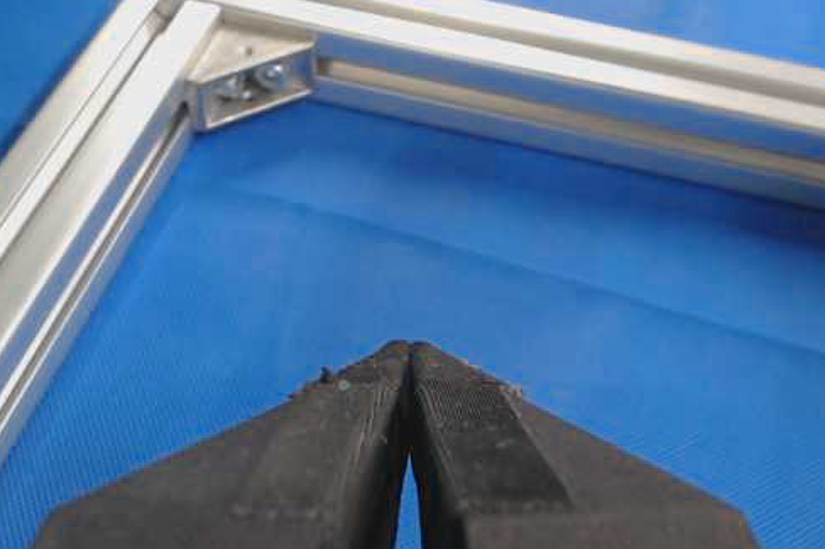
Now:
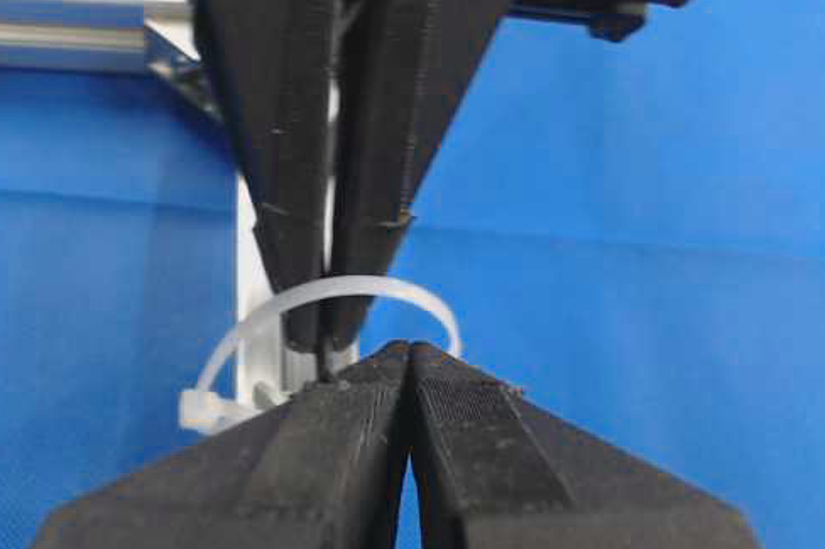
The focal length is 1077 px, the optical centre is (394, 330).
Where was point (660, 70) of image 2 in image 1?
out of view
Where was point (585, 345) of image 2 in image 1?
out of view
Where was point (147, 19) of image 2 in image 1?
out of view
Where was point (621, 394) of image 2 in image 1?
out of view
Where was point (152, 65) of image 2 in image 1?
out of view
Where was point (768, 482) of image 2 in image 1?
out of view
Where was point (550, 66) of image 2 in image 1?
out of view
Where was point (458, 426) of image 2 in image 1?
on the gripper
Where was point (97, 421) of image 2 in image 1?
out of view
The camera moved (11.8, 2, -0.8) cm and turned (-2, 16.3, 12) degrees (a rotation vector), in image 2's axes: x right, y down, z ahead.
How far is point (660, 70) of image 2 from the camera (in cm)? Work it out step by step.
In image 1: out of view, so can't triangulate
Estimated depth ≈ 38.6 cm
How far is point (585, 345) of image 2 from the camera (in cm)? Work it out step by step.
In image 1: out of view, so can't triangulate
Estimated depth ≈ 30.1 cm
